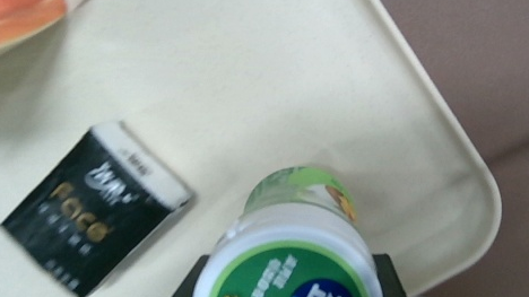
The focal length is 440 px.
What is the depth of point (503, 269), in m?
0.215
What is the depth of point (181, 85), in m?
0.212
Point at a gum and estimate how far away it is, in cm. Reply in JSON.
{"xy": [293, 290], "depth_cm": 11.8}
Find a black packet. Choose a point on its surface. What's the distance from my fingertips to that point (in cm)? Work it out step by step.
Where the fingertips would meet: at (298, 271), depth ≈ 15.5 cm
Black packet: at (96, 220), depth ≈ 19.9 cm
Forward = object depth - fingertip depth = 19.9 - 15.5 = 4.4 cm
Right of the fingertips ≈ -9.6 cm
Down from the fingertips ≈ -0.7 cm
Distance = √(forward² + right² + down²) = √(4.4² + (-9.6)² + (-0.7)²) = 10.6 cm
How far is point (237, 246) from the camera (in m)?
0.117
